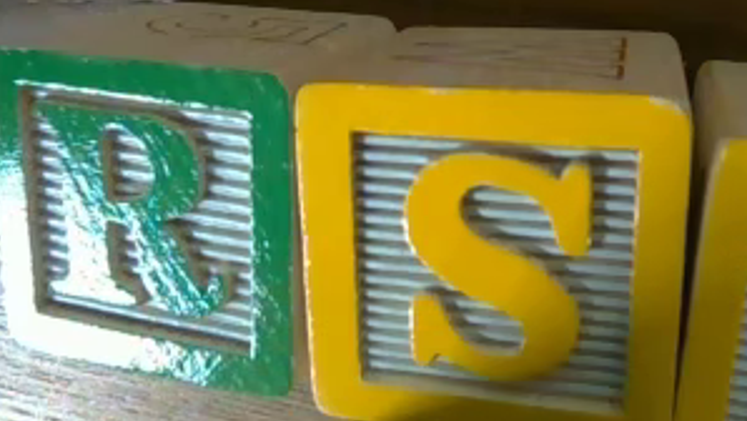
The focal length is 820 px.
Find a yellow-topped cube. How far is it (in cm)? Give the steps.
Position in the image: (495, 141)
Edge pixels: (305, 228), (683, 247)
Apparent size = √((683 - 305)² + (247 - 228)²) = 378 px
True size ≈ 3.0 cm
Depth = focal length · true size / apparent size = 820 · 3.0 / 378 = 6.5 cm
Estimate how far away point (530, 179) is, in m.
0.06
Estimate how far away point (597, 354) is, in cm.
6.3
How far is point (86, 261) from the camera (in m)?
0.07
